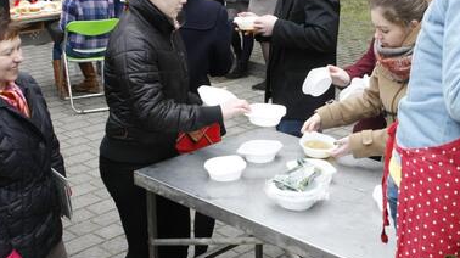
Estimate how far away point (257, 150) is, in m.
3.152
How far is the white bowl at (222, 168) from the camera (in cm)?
295.7
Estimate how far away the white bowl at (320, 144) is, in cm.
328.5
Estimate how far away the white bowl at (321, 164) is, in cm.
302.0
